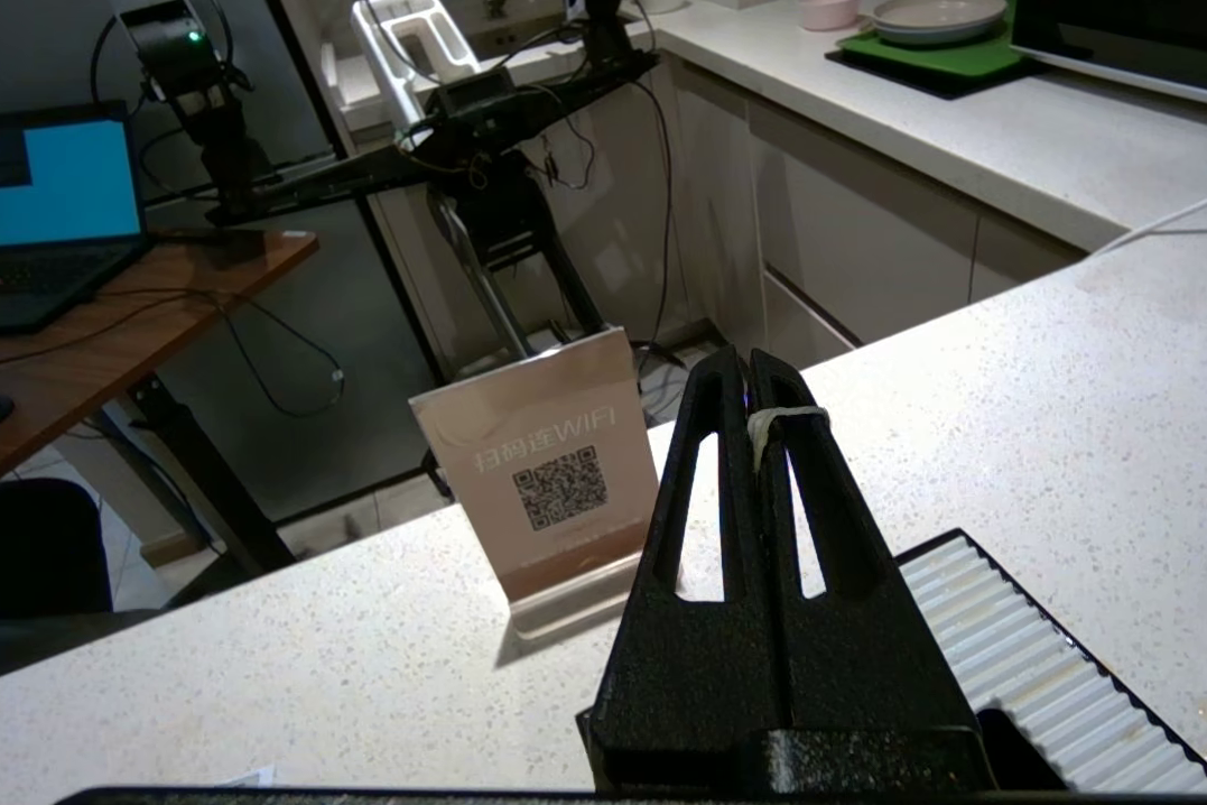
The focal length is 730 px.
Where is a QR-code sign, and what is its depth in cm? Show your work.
Pixel: (558, 486)
Edge pixels: (522, 503), (601, 474)
Size in the image = sqrt((601 - 522)^2 + (503 - 474)^2) = 84 px
Real size: about 4.4 cm
Distance from the camera = focal length * real size / size in the image = 730 * 4.4 / 84 = 38.2 cm
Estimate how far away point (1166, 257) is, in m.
0.598
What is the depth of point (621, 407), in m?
0.372
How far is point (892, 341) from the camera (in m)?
0.567
